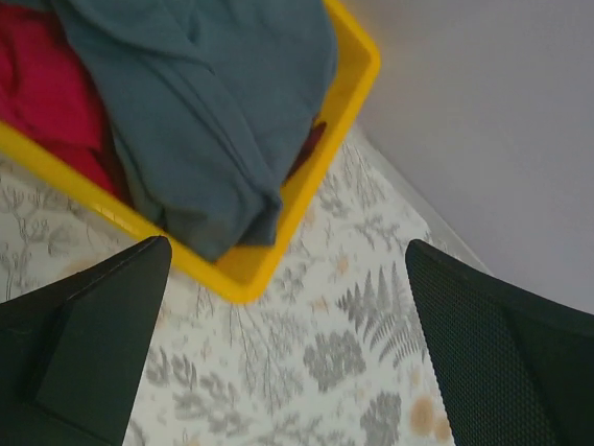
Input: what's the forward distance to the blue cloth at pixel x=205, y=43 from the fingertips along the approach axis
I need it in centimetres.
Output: The blue cloth at pixel x=205, y=43 is 14.1 centimetres ahead.
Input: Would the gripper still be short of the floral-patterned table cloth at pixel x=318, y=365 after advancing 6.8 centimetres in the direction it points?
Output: No.
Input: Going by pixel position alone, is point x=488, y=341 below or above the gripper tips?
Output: In the 2D image, point x=488, y=341 is below the gripper tips.
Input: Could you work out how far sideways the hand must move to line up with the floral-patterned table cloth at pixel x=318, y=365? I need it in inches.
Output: That's 1.1 inches right.
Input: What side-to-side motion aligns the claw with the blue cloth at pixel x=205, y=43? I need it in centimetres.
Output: 4.8 centimetres left, roughly.
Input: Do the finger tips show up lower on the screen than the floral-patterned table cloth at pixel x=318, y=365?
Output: No.
